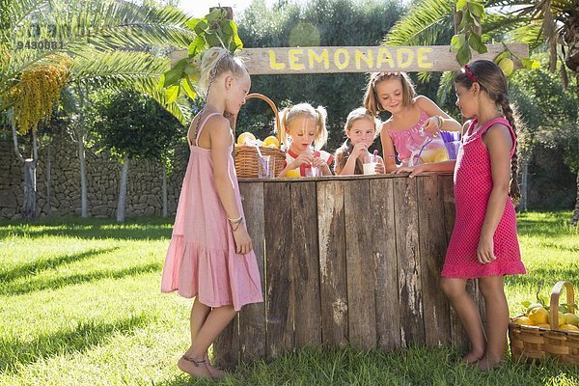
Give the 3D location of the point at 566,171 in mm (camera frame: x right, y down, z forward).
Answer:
(7991, -625, 18578)

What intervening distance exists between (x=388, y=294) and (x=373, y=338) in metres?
0.23

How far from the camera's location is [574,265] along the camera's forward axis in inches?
240

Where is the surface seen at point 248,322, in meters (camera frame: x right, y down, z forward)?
(-0.20, 0.64, 3.16)

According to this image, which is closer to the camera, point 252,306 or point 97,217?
point 252,306

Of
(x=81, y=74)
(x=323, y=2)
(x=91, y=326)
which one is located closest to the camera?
(x=91, y=326)

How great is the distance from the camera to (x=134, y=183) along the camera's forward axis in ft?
56.7

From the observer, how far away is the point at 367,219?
3182 millimetres

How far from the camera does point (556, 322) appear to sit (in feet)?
9.53

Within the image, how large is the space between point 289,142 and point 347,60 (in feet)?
2.41

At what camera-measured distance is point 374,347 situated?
3.19 meters

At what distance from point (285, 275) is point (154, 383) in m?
0.79

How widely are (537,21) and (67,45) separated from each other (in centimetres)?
688

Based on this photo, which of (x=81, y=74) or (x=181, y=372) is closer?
(x=181, y=372)

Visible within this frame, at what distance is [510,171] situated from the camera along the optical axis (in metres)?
2.94

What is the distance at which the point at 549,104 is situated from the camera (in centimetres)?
2080

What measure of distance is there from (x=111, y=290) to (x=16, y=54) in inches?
183

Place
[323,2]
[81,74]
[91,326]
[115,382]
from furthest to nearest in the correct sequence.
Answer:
[323,2] > [81,74] > [91,326] > [115,382]

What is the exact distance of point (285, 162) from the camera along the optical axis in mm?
3443

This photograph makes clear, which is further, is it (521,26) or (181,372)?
(521,26)

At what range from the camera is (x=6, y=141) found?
16500mm

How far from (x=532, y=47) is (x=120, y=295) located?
8104 mm

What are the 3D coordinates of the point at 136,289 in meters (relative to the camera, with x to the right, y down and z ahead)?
(-1.32, 0.83, 5.55)
